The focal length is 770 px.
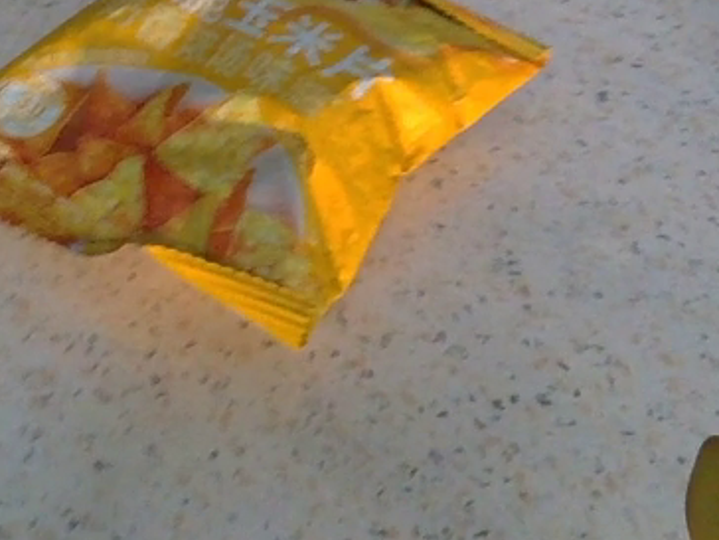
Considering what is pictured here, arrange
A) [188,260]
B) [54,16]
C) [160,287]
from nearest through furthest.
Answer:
[188,260]
[160,287]
[54,16]

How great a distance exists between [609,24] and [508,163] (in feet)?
0.257

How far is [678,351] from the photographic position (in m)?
0.219

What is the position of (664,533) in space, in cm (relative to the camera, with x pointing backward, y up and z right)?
(-19.5, -6.2, 7.2)

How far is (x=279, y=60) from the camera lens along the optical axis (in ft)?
0.657

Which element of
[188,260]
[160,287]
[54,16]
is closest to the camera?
[188,260]

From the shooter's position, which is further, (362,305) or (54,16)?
(54,16)

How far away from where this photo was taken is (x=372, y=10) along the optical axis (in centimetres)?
21.7

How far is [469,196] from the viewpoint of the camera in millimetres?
234

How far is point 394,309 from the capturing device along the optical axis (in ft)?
0.699

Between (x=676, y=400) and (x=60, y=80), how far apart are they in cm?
19.0

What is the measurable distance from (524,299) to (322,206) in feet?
0.220

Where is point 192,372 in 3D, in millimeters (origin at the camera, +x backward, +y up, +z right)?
(-197, -26, -43)

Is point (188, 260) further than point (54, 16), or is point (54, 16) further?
point (54, 16)

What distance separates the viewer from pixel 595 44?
0.271m

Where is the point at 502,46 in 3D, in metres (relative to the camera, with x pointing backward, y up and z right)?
(-0.223, 0.065, 0.042)

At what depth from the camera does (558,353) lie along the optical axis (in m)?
0.213

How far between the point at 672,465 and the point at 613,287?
0.049m

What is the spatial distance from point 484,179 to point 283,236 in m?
0.081

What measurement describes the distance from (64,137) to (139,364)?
2.59 inches

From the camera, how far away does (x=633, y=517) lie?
0.643 ft

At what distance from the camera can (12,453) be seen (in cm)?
18.2

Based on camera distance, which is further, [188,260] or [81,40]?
[81,40]
